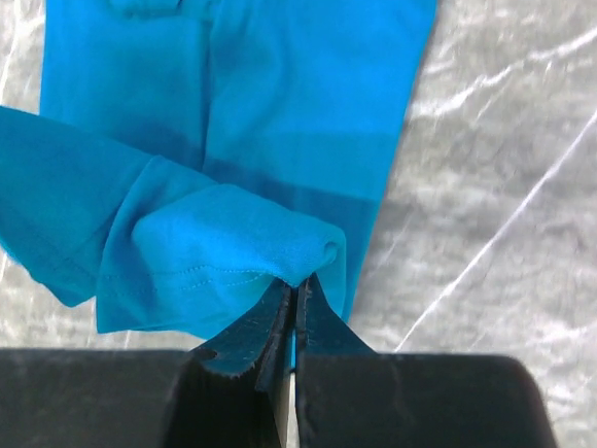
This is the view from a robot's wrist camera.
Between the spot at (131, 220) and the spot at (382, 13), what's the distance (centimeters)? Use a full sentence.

The Euclidean distance from the spot at (131, 220) to the spot at (382, 13) measures 15 cm.

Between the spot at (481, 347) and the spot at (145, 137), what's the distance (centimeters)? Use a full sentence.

The Euclidean distance from the spot at (481, 347) to the spot at (145, 137) measures 23 cm.

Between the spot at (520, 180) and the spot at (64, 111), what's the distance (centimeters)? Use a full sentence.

The Euclidean distance from the spot at (520, 180) to the spot at (64, 111) measures 25 cm.

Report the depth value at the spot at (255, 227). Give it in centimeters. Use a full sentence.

Along the camera's viewing axis, the spot at (255, 227) is 14 cm out.

